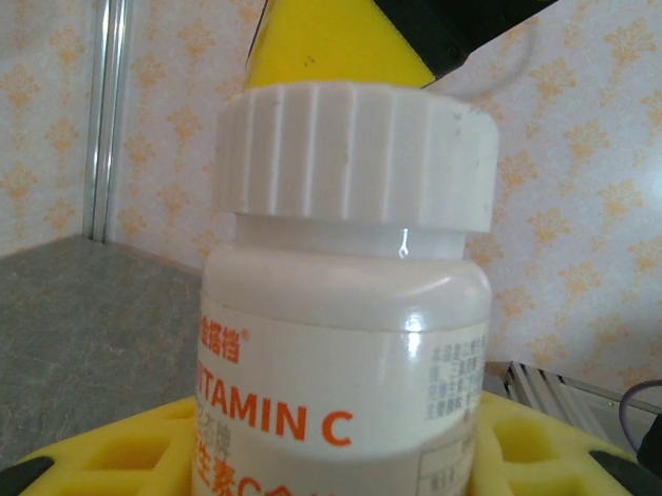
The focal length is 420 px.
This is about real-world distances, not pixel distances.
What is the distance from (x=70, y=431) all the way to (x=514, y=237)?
0.579 metres

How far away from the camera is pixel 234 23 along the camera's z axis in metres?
0.593

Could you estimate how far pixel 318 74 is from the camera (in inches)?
4.44

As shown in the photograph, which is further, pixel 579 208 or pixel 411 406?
pixel 579 208

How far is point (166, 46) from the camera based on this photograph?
0.618 m

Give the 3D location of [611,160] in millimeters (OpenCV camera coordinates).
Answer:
(376, -117, 559)

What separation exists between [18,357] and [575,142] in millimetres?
699

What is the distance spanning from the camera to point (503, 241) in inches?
24.09

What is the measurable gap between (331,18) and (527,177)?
0.543 m

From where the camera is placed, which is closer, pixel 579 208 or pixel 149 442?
pixel 149 442

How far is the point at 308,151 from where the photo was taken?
55 mm

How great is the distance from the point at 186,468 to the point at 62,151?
2.250ft

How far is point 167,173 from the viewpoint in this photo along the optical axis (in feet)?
2.211

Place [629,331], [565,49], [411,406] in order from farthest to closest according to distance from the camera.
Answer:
[629,331], [565,49], [411,406]

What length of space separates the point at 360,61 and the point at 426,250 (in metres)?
0.080

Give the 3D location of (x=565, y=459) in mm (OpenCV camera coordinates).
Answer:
(36, 33, 64)

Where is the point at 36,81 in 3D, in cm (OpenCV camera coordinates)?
(-38.6, -21.8, 53.4)

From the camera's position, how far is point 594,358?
636mm

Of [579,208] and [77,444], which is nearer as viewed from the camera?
[77,444]

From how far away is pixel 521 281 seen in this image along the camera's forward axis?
623mm

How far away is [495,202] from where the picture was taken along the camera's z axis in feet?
1.968

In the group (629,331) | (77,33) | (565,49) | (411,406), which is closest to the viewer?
(411,406)

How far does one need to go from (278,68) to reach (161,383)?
388 mm
